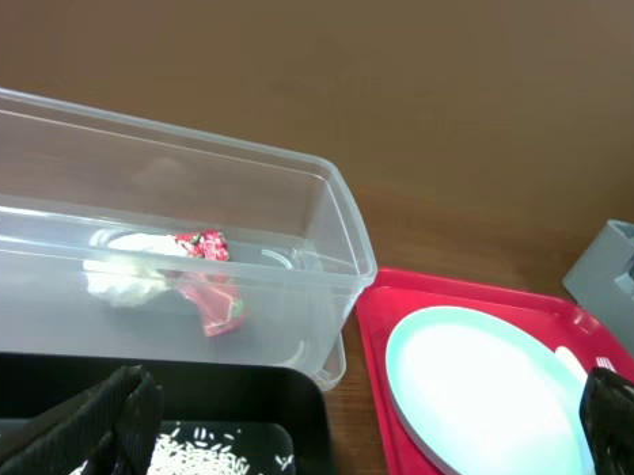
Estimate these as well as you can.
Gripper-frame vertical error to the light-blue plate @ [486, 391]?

Down by 20.2 cm

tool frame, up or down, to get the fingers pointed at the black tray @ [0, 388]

Down

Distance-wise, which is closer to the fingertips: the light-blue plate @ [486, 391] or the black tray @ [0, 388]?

The black tray

